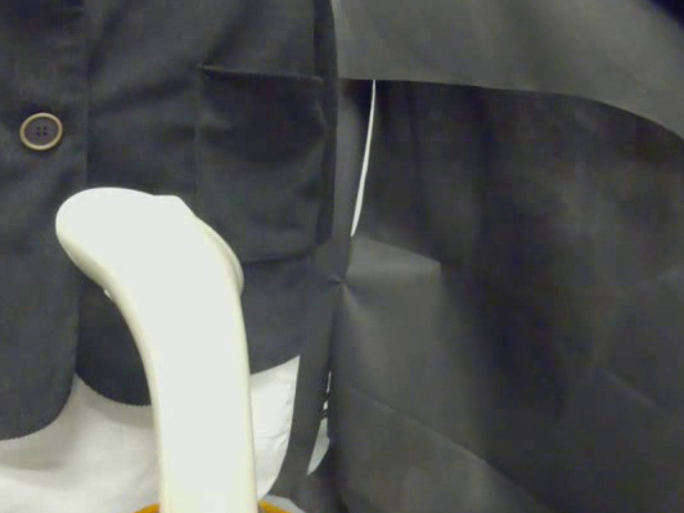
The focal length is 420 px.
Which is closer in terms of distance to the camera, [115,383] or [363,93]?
[115,383]

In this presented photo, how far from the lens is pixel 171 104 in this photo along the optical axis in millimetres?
211

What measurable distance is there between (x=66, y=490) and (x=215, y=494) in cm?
22.3

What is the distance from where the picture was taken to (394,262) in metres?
0.909

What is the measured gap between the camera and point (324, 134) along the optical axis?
11.70 inches

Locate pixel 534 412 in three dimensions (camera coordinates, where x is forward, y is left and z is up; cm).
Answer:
(68.5, -38.1, -29.2)

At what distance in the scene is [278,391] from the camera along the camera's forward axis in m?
0.313

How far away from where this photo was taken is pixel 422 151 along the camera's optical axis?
81.7 cm

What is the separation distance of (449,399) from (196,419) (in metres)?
0.821

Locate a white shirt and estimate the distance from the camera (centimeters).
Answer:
(25, 491), 18.2 centimeters

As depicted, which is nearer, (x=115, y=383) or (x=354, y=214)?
(x=115, y=383)

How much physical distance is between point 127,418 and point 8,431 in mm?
84

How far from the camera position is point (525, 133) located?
62.3 centimetres

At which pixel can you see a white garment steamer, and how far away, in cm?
(192,388), 10.8 cm

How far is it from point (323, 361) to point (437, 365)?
11.89 inches

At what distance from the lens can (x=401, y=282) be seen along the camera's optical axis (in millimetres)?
899

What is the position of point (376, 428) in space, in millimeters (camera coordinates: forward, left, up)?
(937, -101, -460)

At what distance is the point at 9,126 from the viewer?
0.152 m
